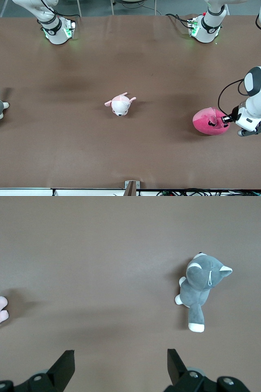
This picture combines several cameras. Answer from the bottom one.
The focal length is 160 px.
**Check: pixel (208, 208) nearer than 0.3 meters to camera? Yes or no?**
No

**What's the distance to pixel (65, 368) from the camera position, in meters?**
~0.129 meters

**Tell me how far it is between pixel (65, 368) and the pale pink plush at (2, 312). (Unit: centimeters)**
~65.0 centimeters

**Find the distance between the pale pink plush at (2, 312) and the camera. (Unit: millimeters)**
~604 millimeters

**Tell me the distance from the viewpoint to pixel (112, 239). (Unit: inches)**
~24.3 inches

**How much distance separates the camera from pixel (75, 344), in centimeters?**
~64.5 centimeters

